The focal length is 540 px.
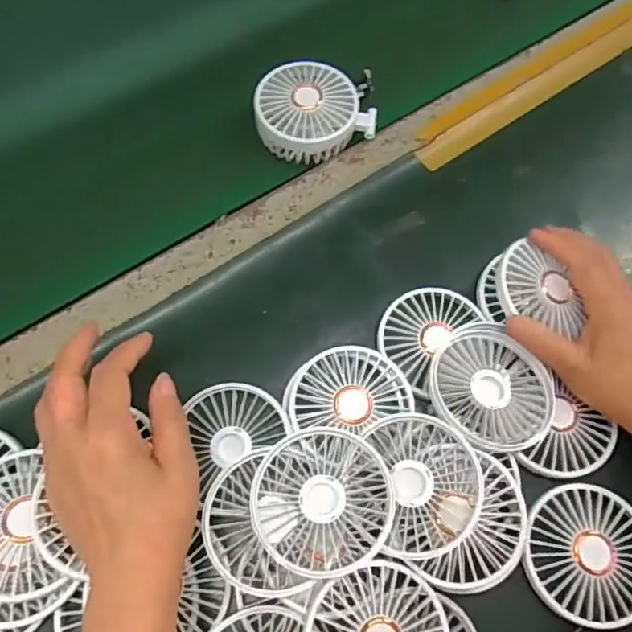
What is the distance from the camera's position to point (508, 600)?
36.0 centimetres

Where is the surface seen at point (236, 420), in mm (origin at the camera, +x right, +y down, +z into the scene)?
(-58, 76, 397)

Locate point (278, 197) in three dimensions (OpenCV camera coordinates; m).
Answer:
(-0.033, -0.103, 0.474)

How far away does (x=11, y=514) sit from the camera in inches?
13.30

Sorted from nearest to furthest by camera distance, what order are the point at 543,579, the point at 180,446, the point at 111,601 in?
the point at 111,601 < the point at 180,446 < the point at 543,579

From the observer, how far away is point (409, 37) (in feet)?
1.924

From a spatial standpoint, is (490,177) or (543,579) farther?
(490,177)

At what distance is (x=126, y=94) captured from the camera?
505 mm

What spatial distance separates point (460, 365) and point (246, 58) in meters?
0.376

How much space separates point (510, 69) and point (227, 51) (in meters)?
0.283

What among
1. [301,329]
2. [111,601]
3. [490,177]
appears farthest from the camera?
[490,177]

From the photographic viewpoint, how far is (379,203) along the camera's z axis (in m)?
0.473

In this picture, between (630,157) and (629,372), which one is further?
(630,157)

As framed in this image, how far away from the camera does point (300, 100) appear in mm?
473

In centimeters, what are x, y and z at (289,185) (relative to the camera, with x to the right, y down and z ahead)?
(-2.3, -11.5, 48.1)

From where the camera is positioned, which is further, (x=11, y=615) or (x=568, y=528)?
(x=568, y=528)

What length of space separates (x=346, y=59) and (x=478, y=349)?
35.9 centimetres

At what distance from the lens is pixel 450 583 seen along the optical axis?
0.346 metres

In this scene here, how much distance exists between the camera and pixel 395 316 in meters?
0.430

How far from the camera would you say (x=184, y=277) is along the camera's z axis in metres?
0.441

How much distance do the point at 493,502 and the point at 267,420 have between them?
0.167 meters

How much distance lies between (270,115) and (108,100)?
156mm

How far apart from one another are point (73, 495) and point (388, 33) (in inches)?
20.97
